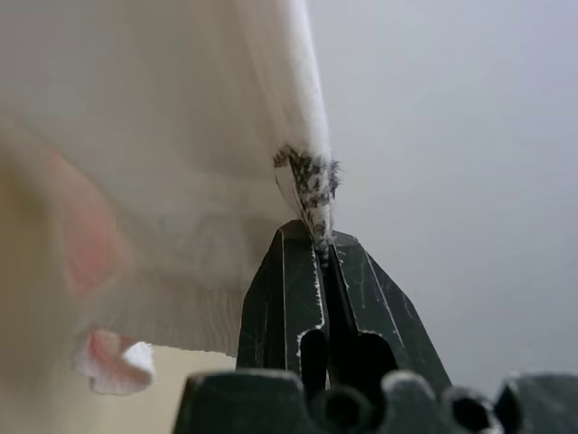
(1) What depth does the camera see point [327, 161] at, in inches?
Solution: About 2.7in.
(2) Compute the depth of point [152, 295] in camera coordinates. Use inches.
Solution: Roughly 4.9in.
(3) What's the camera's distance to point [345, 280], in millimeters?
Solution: It's about 66mm away.
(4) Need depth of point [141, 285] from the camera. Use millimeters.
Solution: 127mm.
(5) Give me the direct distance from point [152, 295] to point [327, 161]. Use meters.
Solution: About 0.089m apart.
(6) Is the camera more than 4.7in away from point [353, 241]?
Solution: No.
